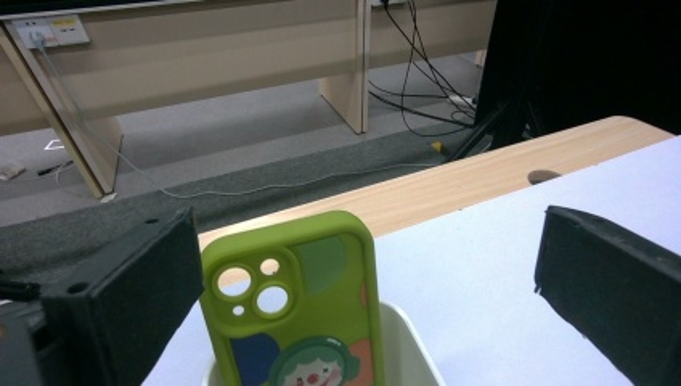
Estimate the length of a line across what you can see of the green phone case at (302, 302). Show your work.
Physical size ≈ 7.6 cm
Edge pixels: (203, 311), (378, 296)
Apparent size = √((378 - 203)² + (311 - 296)²) = 176 px
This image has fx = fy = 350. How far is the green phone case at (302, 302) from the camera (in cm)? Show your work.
Distance from the camera = focal length · physical size / apparent size = 350 · 7.6 / 176 = 15.1 cm
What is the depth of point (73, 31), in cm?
111.9
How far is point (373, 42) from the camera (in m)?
1.559
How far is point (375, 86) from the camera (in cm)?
224.7
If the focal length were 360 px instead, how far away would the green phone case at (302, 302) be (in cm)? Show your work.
Distance from the camera = focal length · physical size / apparent size = 360 · 7.6 / 176 = 15.5 cm
